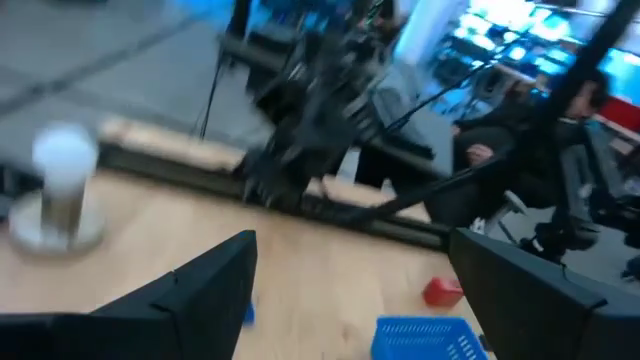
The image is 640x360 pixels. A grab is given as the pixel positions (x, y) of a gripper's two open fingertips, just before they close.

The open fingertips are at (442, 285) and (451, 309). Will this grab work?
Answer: Yes

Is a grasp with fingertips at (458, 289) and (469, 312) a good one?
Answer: No

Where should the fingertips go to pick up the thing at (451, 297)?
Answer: [[423, 280], [455, 309]]

